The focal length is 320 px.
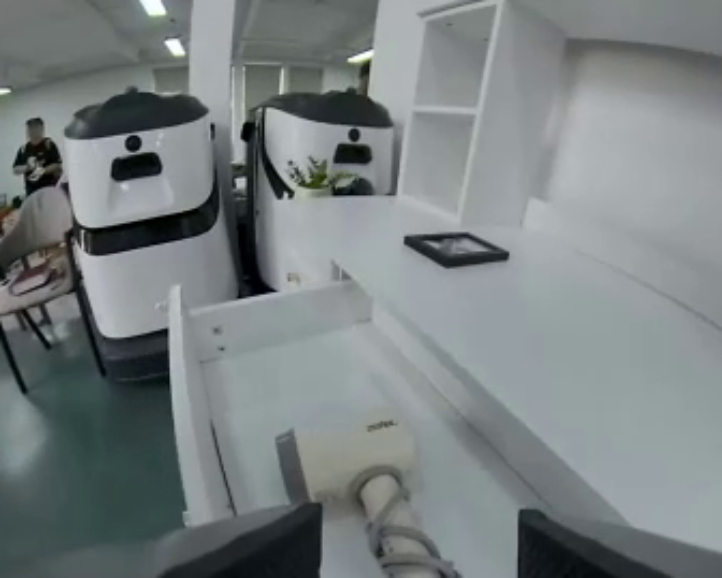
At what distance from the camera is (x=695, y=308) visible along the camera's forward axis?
1.433ft

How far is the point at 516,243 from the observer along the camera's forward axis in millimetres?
651

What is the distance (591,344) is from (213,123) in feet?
6.393

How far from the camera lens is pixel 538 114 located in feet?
2.258

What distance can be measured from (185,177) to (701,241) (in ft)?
4.795

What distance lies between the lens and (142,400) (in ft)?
4.038

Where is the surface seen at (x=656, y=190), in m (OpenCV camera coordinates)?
(0.625, -0.253, 0.537)

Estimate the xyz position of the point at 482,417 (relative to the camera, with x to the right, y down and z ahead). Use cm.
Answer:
(14.0, 14.9, 33.8)

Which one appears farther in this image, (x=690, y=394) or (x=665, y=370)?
(x=665, y=370)

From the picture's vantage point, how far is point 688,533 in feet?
0.362

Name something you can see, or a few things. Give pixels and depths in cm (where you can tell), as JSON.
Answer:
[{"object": "drawer", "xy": [196, 424]}, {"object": "hair dryer", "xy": [357, 456], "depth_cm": 24.4}]

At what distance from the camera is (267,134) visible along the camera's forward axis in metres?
1.323

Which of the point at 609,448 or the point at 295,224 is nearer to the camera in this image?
the point at 609,448

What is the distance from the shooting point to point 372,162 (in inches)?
54.24

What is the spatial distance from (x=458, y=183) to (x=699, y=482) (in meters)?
0.998

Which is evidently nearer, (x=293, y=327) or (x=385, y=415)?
(x=385, y=415)

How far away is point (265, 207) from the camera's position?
4.698ft

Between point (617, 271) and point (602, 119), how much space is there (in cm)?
38.9
